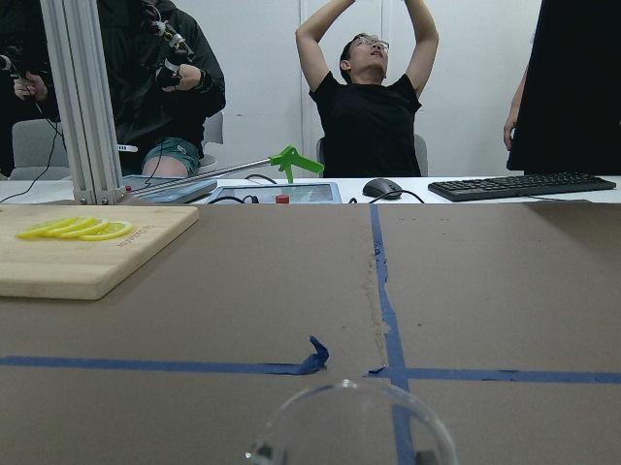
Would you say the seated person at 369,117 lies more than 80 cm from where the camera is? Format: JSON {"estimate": true}
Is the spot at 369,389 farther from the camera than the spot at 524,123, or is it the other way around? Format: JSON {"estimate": "spot at 524,123"}
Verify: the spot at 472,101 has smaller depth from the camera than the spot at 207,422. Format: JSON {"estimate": false}
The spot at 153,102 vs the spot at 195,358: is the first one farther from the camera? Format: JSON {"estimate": true}
